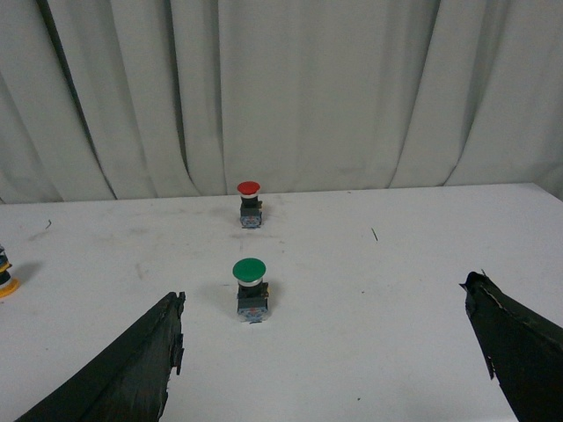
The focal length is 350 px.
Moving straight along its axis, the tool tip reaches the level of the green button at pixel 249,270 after 9.3 in.
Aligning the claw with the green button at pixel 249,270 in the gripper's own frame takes 1.8 in to the left and 7.2 in down.
